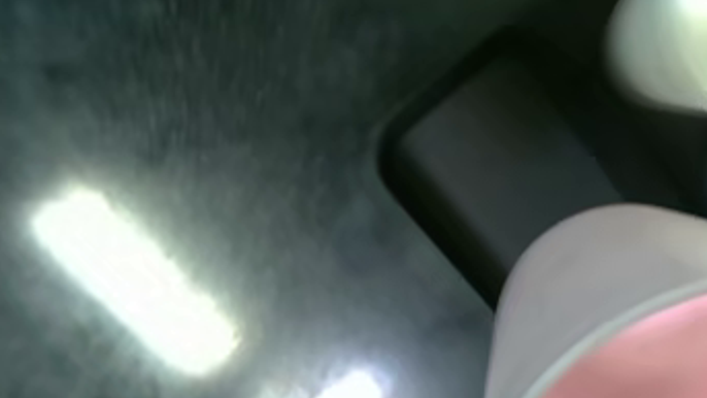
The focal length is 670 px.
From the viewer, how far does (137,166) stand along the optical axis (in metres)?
0.288

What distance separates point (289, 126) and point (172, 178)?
52 mm

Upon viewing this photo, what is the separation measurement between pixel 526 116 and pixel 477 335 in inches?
3.87

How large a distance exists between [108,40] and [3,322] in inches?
4.79

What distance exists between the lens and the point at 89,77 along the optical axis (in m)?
0.286

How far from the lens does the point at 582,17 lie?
0.285 m

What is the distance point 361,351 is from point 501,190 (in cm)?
9.3

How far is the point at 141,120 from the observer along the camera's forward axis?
28.7 centimetres

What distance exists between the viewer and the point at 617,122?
28.4cm

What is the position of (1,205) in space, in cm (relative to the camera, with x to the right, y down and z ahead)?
(-13.8, 0.4, 28.8)

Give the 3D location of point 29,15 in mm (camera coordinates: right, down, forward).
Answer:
(-122, -69, 285)

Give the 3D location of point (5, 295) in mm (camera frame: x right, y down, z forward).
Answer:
(-139, 40, 289)

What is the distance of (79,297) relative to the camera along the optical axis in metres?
0.290

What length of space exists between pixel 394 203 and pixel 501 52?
0.078 meters

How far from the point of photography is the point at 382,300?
0.953 ft

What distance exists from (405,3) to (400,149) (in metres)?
0.060

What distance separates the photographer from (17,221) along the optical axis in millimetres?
288

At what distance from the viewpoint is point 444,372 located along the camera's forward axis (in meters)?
0.291
